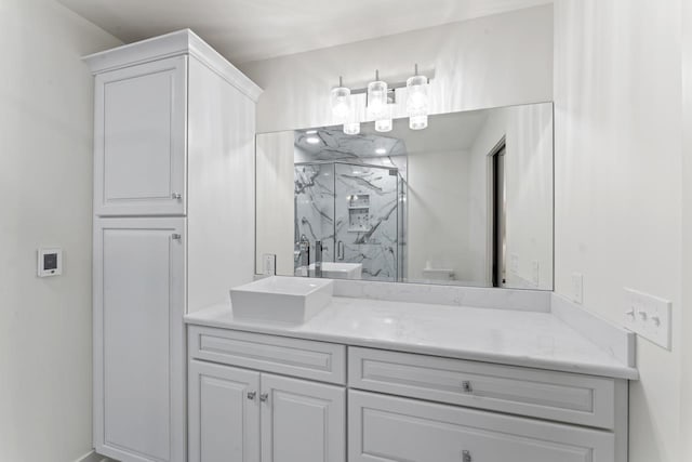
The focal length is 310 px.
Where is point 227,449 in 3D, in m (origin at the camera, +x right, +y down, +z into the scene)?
(-0.54, 0.99, 1.40)

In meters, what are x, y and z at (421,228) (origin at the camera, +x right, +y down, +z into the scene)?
(0.43, -0.01, 1.77)

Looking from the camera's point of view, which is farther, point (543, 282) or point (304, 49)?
point (304, 49)

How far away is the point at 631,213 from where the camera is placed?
3.06 ft

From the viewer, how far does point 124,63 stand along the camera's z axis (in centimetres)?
158

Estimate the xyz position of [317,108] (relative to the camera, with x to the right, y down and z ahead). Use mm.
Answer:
(-179, -765, 1928)

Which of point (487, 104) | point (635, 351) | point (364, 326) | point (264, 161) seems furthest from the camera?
point (264, 161)

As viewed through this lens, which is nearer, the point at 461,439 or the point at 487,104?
the point at 461,439

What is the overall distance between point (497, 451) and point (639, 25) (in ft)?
4.56

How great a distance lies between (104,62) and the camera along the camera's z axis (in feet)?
5.33

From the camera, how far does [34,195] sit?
1456mm

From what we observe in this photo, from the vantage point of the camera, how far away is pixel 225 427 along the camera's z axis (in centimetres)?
140

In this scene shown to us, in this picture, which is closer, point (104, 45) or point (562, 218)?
point (562, 218)

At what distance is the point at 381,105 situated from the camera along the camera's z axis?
5.78 ft

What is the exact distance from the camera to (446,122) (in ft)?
5.59

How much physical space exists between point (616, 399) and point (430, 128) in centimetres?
139

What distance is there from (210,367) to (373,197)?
1.23m

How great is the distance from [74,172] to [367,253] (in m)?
1.63

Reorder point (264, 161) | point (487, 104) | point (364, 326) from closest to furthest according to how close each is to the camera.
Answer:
1. point (364, 326)
2. point (487, 104)
3. point (264, 161)

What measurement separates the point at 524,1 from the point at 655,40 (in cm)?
93

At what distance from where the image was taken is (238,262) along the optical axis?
1877mm

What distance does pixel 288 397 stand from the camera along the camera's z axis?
1298mm

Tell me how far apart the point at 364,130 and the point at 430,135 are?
0.38 metres
